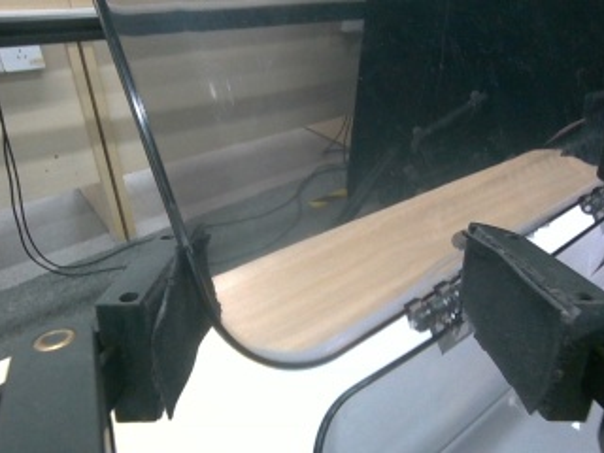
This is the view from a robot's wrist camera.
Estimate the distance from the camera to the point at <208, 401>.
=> 19.2 cm
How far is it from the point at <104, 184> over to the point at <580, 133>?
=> 126.9 cm
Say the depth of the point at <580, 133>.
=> 21.3 cm
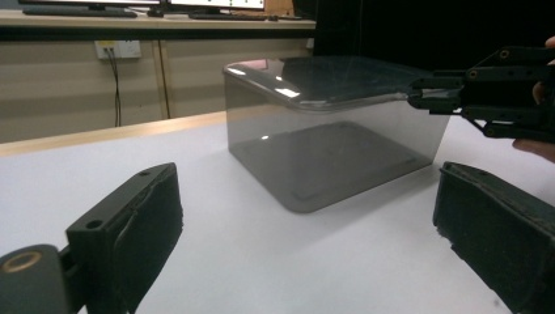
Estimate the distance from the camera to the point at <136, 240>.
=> 6.8 cm
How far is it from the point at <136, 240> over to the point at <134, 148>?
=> 32.4 cm
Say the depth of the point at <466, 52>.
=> 114.4 cm
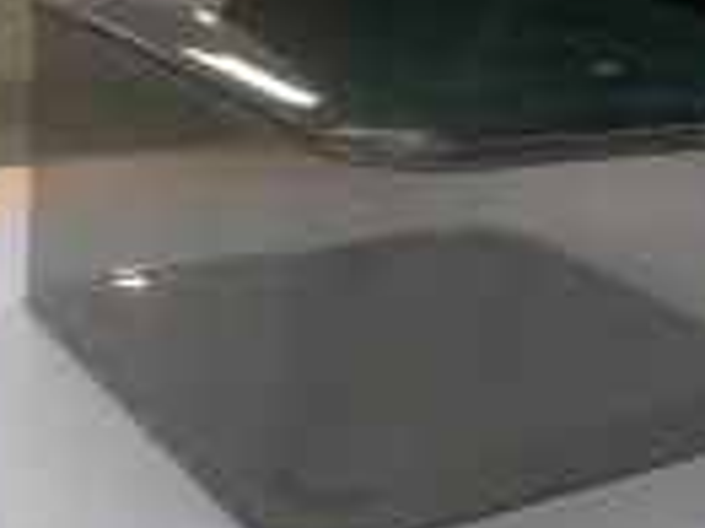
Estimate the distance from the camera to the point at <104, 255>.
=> 32.1 cm
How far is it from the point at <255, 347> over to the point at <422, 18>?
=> 12.5 cm
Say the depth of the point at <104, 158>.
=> 31.4 cm
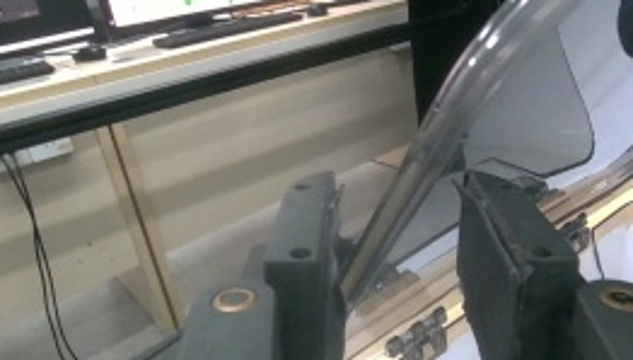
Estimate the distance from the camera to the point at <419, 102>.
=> 133.9 cm
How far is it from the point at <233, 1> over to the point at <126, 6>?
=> 31.7 cm
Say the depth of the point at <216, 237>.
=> 163.7 cm
